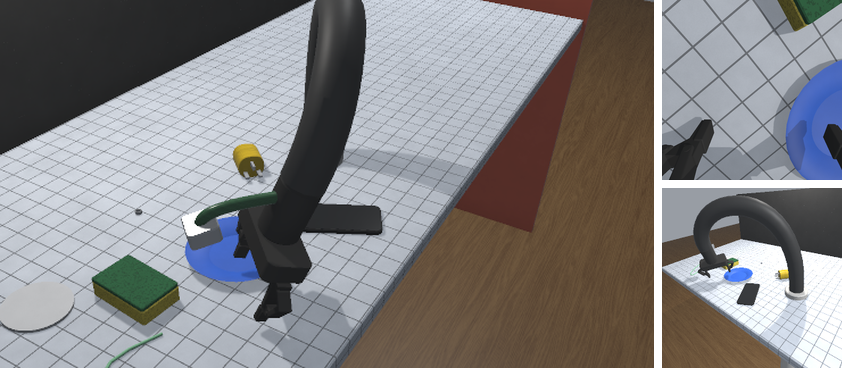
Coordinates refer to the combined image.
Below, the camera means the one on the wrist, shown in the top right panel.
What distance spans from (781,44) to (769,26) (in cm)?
2.0

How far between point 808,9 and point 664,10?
0.114m

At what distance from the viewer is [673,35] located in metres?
0.120

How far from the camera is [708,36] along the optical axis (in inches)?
4.84

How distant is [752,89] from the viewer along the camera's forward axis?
13.5cm

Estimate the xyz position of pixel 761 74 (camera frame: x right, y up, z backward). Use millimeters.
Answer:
(9, 15, -133)

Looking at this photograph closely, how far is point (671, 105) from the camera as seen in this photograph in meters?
0.131

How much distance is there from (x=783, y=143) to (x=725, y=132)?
6.3cm

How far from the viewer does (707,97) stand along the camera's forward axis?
133 millimetres

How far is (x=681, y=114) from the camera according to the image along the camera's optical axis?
134 millimetres

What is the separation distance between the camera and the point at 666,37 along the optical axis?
0.120m

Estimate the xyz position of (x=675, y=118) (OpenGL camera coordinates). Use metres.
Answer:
(-0.072, -0.027, -0.134)

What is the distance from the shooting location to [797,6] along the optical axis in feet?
0.330

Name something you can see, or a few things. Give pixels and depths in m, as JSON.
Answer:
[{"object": "plate", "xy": [822, 108], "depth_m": 0.142}]
